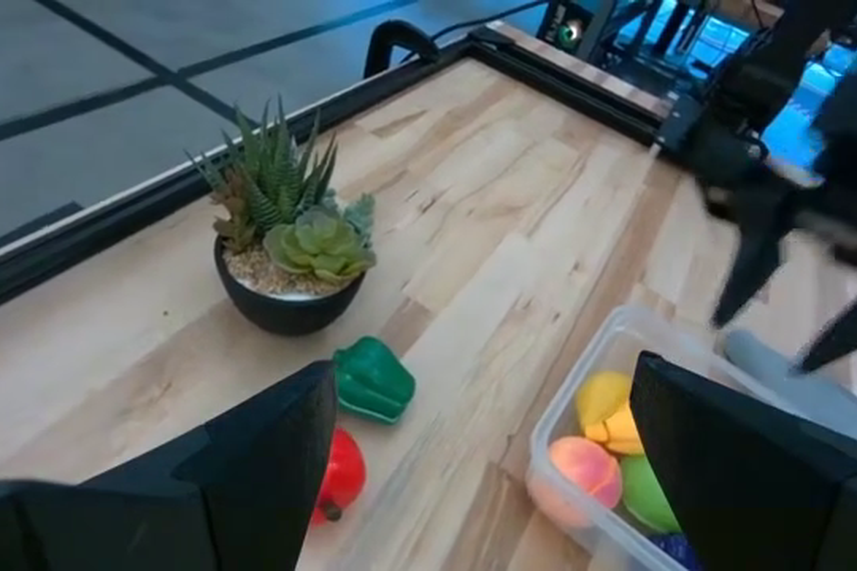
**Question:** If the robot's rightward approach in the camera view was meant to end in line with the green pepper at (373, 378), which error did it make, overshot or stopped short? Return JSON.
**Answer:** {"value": "overshot"}

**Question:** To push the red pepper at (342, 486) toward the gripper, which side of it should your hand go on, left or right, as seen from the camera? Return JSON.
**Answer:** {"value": "left"}

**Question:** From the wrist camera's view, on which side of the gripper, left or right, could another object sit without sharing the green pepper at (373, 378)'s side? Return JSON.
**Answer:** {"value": "right"}

